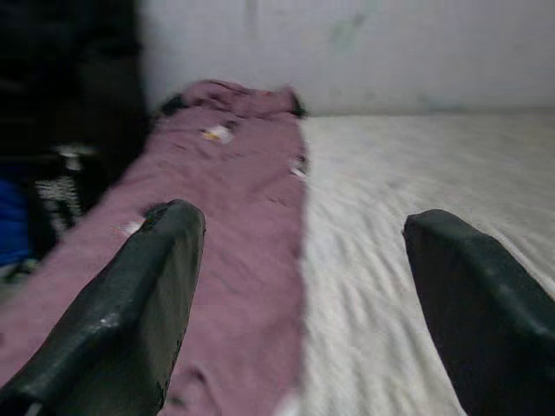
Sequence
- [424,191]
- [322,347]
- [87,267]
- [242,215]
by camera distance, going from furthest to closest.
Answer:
[424,191] → [242,215] → [87,267] → [322,347]

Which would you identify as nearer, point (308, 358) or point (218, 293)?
point (308, 358)

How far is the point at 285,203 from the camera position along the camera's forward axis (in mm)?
654

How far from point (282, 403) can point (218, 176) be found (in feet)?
1.744

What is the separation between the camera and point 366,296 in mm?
477

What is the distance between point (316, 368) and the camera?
0.384 meters

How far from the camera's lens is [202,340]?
38.5 centimetres

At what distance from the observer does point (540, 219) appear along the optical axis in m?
0.628

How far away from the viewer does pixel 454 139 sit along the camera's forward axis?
1.009 meters

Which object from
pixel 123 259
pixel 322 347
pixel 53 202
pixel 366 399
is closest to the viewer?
pixel 123 259

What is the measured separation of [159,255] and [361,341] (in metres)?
0.396

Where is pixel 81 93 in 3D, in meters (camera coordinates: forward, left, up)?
(0.920, 0.514, 0.292)

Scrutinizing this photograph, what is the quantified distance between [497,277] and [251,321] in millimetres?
364

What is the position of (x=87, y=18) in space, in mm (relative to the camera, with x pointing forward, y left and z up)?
(834, 453, 441)

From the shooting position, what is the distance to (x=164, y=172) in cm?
81.4

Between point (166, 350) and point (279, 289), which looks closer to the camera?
point (166, 350)

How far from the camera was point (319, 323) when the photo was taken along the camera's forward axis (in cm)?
43.9

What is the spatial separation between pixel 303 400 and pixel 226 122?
2.824 feet

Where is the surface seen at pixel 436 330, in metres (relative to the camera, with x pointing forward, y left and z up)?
(0.085, -0.038, -0.030)

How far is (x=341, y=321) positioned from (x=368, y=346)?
0.150 feet

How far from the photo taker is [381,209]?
680 mm

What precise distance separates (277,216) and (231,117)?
590 mm

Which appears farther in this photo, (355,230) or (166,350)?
(355,230)
